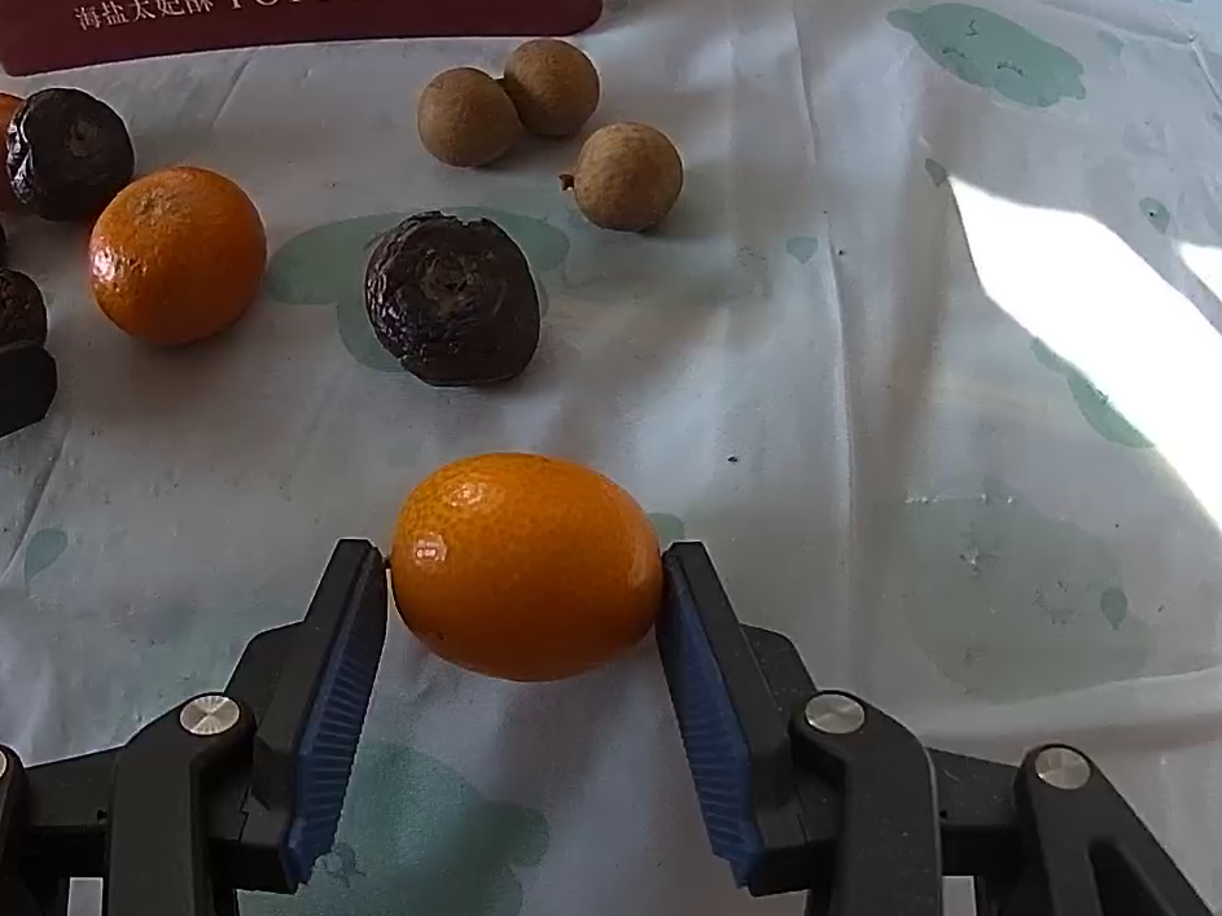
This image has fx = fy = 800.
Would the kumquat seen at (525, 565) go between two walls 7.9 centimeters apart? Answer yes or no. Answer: Yes.
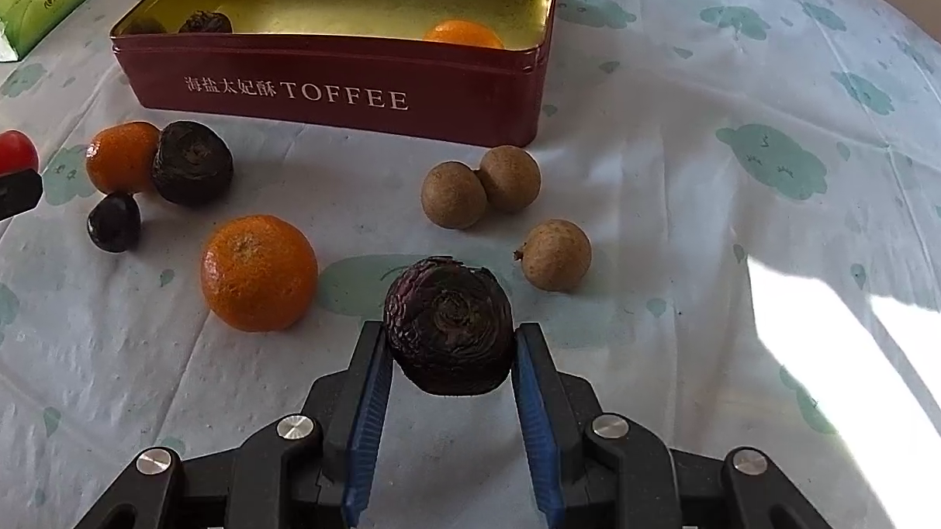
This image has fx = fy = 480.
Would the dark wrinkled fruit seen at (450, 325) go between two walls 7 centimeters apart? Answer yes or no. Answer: Yes.
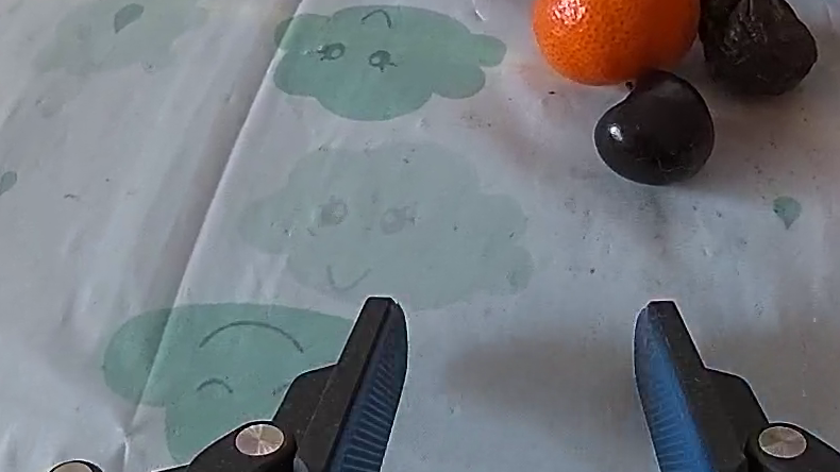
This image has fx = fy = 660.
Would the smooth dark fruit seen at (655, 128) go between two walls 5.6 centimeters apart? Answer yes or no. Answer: Yes.
